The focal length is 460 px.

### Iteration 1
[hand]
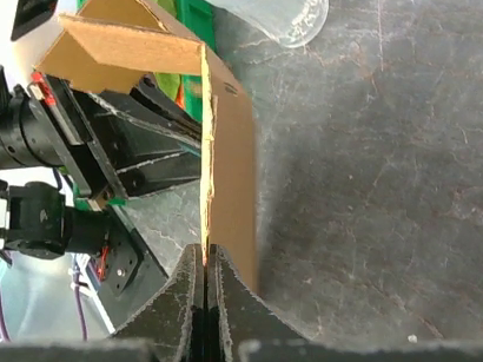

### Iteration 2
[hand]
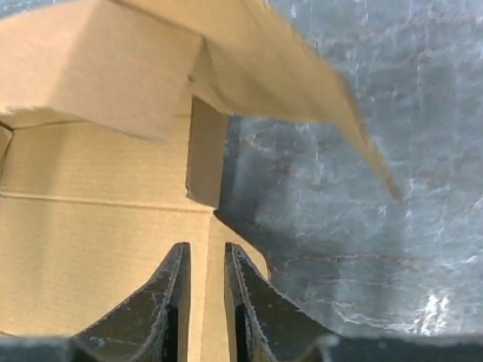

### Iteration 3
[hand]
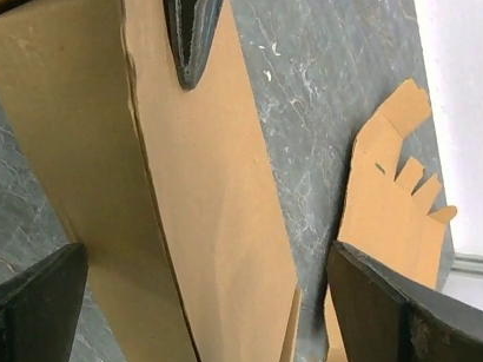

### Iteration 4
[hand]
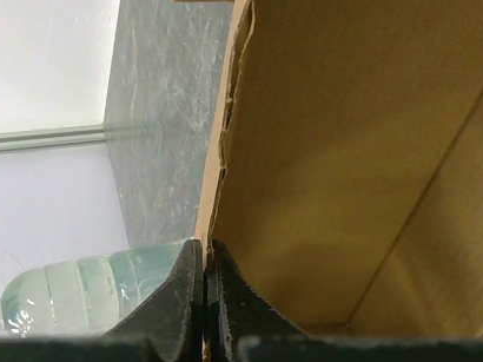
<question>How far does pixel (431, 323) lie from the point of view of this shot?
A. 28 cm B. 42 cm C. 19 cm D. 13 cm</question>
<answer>C</answer>
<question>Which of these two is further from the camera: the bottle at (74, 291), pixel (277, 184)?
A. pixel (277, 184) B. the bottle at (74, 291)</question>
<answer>B</answer>
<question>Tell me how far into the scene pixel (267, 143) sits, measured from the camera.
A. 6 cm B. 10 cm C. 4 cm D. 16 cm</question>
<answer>D</answer>
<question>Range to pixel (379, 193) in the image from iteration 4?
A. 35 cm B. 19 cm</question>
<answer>B</answer>
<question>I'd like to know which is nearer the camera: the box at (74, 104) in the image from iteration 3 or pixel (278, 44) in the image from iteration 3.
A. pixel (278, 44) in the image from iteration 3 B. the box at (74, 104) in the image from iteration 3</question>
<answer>B</answer>
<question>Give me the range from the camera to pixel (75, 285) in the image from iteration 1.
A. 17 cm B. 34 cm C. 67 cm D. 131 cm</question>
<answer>C</answer>
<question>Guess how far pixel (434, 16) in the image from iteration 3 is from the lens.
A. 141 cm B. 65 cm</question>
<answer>B</answer>
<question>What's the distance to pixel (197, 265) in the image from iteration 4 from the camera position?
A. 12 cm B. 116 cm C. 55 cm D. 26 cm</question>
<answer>A</answer>
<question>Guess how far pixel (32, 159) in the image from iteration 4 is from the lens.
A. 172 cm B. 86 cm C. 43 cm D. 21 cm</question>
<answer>B</answer>
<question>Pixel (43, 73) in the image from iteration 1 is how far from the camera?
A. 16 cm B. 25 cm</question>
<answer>B</answer>
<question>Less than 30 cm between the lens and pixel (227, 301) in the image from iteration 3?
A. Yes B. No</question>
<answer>A</answer>
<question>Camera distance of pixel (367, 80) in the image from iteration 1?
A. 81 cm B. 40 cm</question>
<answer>B</answer>
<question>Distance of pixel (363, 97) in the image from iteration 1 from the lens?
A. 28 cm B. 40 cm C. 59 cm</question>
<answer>B</answer>
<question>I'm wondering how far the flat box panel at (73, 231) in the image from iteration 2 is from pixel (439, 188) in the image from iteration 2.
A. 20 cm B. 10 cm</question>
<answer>A</answer>
